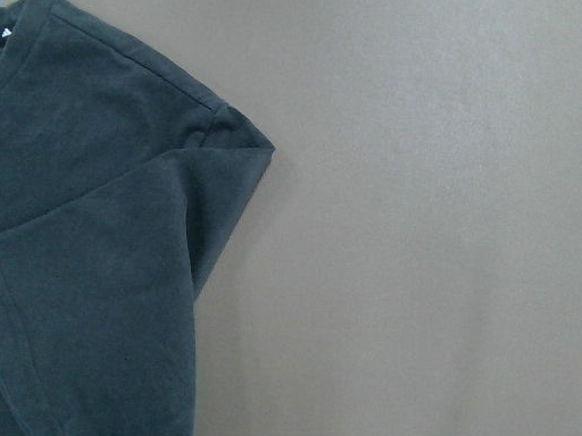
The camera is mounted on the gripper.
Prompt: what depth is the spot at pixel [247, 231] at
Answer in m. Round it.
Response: 0.31 metres, roughly.

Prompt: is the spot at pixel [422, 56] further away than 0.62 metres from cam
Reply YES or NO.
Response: NO

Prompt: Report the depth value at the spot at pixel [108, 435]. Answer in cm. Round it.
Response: The depth is 27 centimetres.

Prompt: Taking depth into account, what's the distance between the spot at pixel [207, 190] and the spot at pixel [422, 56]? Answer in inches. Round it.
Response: They're about 6 inches apart.

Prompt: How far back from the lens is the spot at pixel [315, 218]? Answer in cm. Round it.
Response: The spot at pixel [315, 218] sits about 31 centimetres away.

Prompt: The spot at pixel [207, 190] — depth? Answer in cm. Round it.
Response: 30 centimetres or so.

